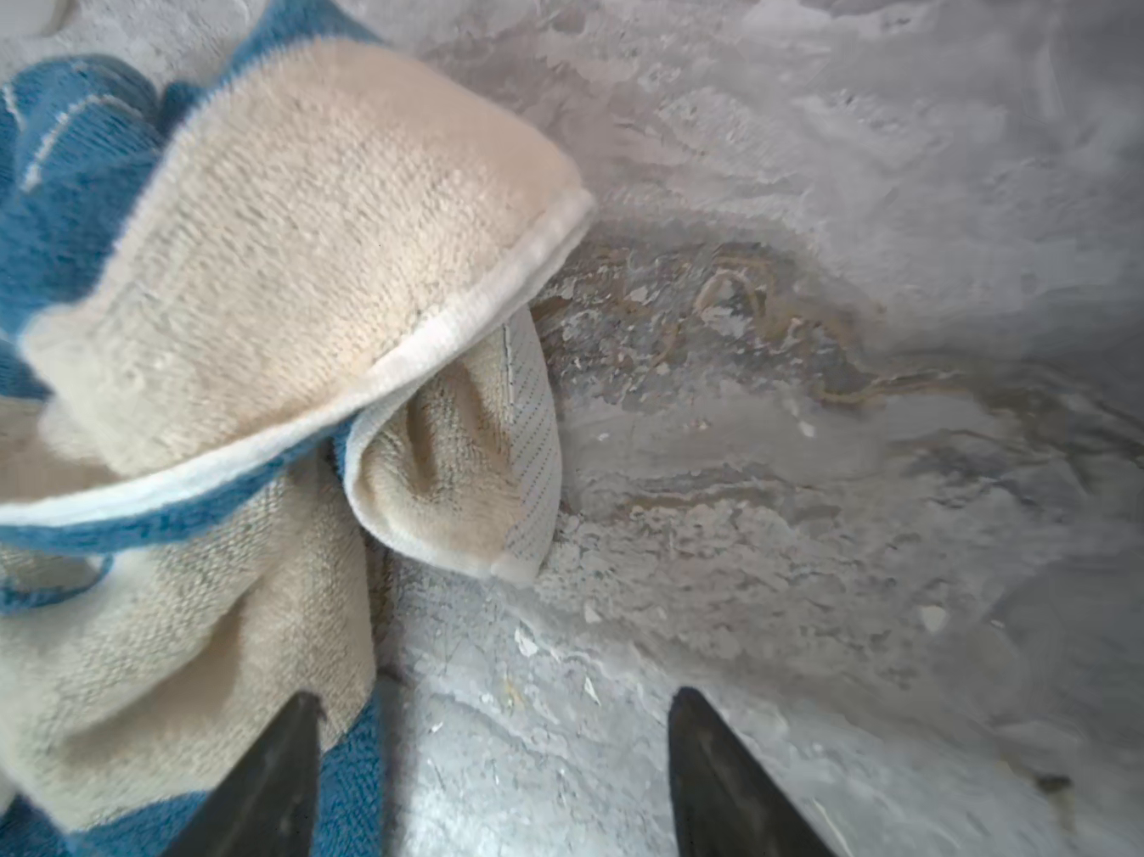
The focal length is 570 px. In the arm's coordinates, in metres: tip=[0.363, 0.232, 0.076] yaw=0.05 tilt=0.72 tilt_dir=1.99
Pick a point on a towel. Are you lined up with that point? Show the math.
Towel: at (166, 352)
Going straight down, the gripper lands at: (558, 646)
Error right in the image ≈ -0.040 m
Error up in the image ≈ 0.054 m
Image right, in the arm's axes = (cos(yaw), sin(yaw)) = (cos(0.05), sin(0.05)) = (0.999, 0.050)
Image up, in the arm's axes = (-sin(yaw), cos(yaw)) = (-0.050, 0.999)
Move = error right * image right + error up * image up = -0.040 * (0.999, 0.050) + 0.054 * (-0.050, 0.999) = (-0.043, 0.052) m
Goal = tip + move = (0.363, 0.232) + (-0.043, 0.052) = (0.320, 0.284) m
Distance to move = sqrt((-0.043)^2 + 0.052^2) = 0.067 m
Lined up (within 0.02 m)? 0.067 >= 0.02, so no
